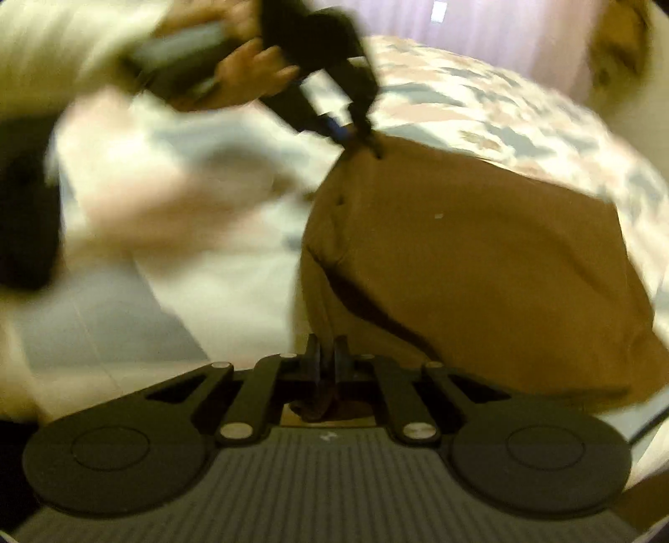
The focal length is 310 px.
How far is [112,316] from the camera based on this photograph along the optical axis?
0.685ft

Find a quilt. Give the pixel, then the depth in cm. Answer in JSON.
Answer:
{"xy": [480, 96], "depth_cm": 67.3}

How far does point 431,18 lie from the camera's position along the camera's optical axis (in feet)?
4.304

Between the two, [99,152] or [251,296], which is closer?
[251,296]

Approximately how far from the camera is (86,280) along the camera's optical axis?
0.226 meters

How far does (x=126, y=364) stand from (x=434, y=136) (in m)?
0.511

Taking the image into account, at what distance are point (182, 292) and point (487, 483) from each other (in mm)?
244

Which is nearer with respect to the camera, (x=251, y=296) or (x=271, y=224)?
(x=251, y=296)

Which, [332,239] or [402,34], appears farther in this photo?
[402,34]

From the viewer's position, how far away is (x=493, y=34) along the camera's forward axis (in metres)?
1.300

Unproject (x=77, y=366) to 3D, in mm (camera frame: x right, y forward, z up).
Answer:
(-198, 174, -73)

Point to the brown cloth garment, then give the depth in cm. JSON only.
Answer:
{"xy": [480, 267], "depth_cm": 23.1}

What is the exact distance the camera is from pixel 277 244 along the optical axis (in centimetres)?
27.4

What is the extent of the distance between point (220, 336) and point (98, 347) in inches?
4.16

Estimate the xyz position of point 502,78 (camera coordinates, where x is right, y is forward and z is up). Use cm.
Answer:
(67.5, 93.3, 77.6)

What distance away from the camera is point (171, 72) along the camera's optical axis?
12.2 cm

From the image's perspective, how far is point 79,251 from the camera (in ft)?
0.792

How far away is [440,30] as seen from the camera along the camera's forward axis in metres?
1.366

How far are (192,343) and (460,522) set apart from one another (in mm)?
211
